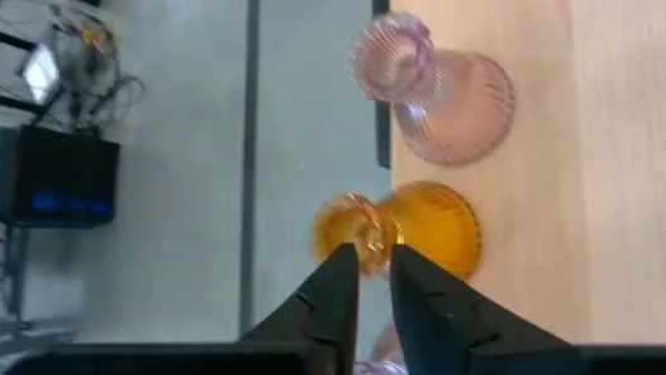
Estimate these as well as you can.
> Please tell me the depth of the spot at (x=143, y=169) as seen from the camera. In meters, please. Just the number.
2.186
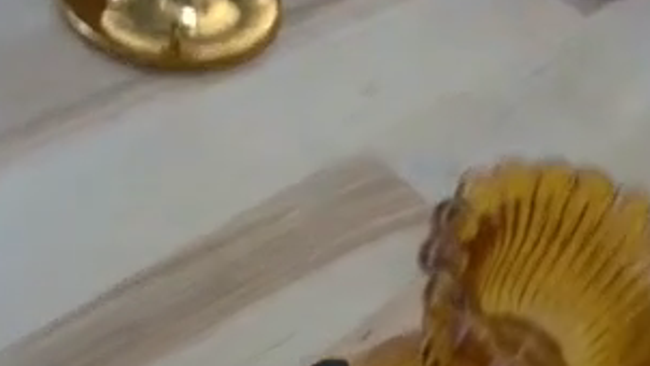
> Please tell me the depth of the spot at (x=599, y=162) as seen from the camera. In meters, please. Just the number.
0.232
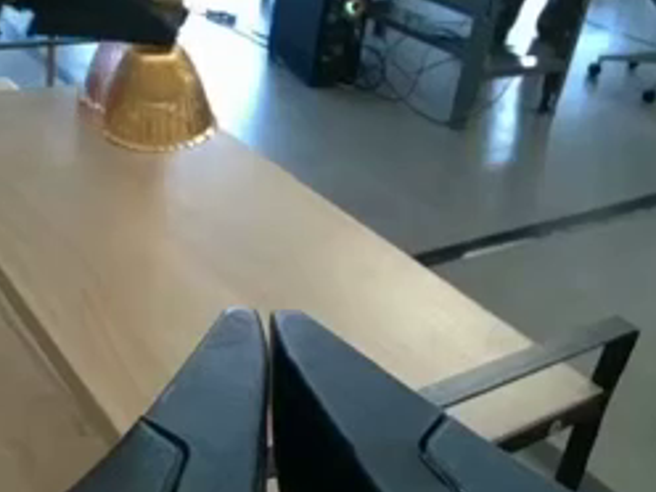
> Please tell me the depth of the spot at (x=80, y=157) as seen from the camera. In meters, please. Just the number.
0.494
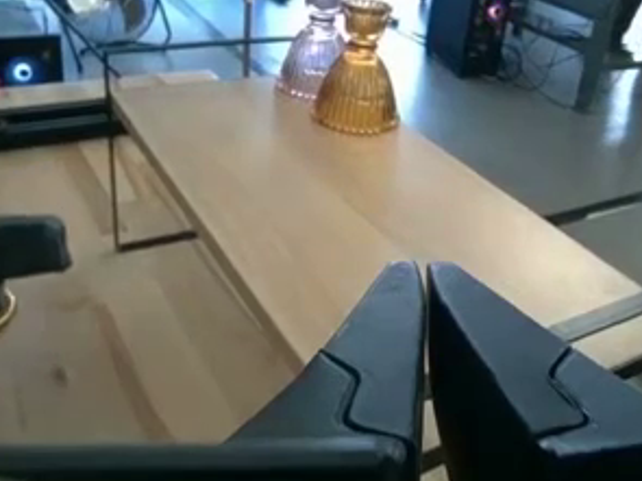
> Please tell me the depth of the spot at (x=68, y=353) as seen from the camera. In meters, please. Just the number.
0.520
